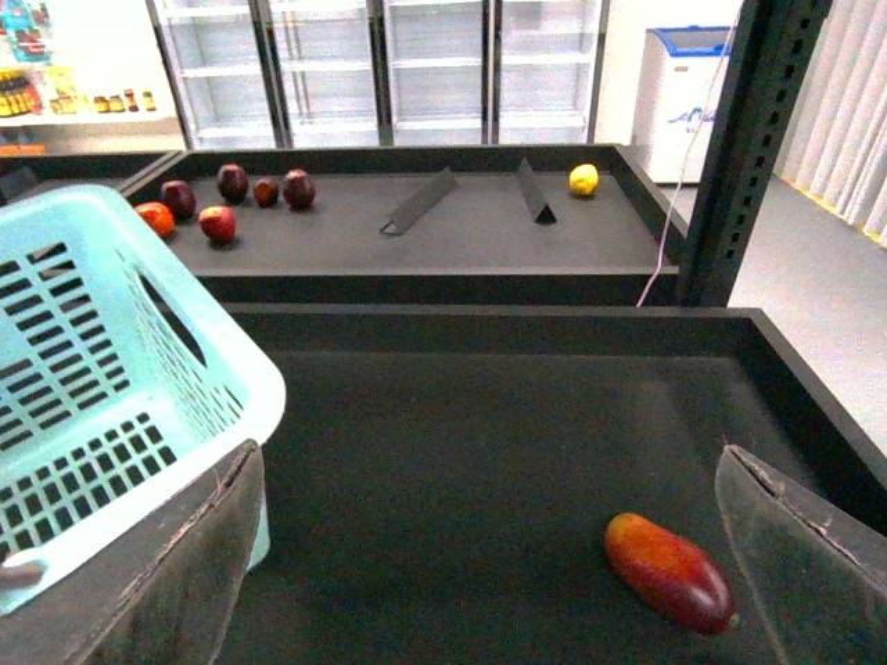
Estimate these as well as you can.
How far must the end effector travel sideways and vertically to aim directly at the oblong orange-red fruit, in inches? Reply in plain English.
Lining up the fingers on the oblong orange-red fruit means moving them 7.2 in right and 13.3 in down.
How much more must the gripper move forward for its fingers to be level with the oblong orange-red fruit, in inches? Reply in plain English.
Measured along the approach axis, the fingertips are short of the oblong orange-red fruit by 9.2 in.
